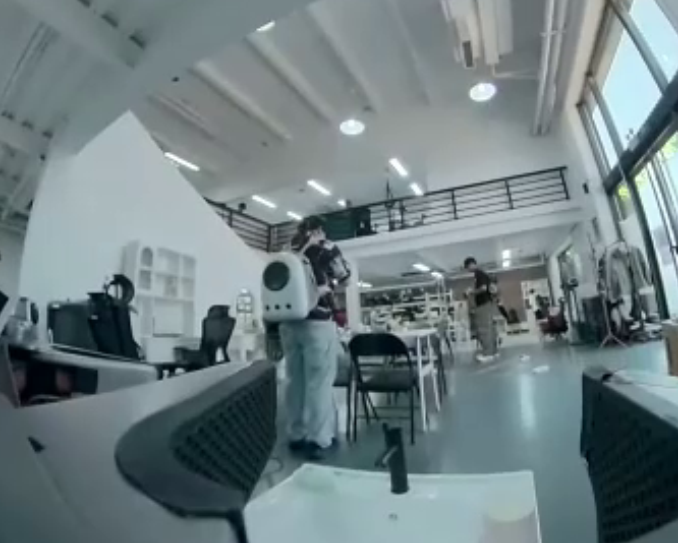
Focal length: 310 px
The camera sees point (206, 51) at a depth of 4.7 feet.
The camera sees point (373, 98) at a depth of 20.0 feet.
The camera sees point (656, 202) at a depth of 7.8 feet.
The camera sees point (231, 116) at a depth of 22.0 feet.
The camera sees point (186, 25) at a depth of 4.5 feet.
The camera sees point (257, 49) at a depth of 16.1 feet.
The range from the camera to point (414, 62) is 15.9 feet.
